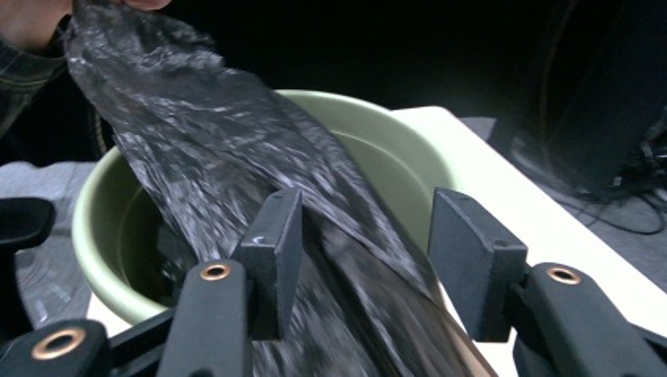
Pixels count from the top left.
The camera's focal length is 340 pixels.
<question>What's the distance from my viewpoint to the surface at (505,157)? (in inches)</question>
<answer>66 in</answer>
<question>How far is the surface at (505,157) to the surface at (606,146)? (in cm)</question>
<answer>40 cm</answer>
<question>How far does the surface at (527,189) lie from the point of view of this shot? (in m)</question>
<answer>0.51 m</answer>
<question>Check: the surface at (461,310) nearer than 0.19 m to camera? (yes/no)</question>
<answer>Yes</answer>
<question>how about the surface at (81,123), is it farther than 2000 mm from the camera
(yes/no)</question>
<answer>No</answer>
